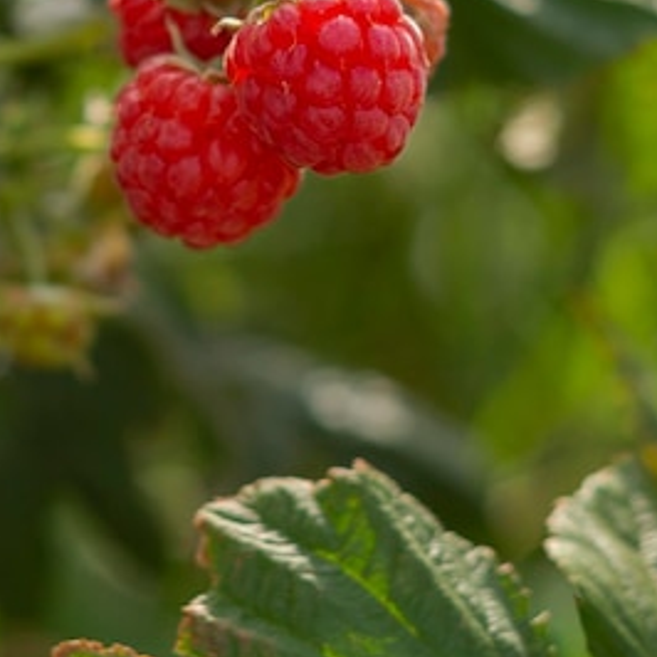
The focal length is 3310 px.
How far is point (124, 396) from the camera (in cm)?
45.8
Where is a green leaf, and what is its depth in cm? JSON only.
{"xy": [327, 643], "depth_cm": 30.6}
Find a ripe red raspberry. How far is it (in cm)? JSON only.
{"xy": [332, 77], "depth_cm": 28.9}
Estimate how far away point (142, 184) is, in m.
0.31
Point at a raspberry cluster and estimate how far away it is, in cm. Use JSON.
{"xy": [260, 35], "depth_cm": 29.6}
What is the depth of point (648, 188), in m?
0.43
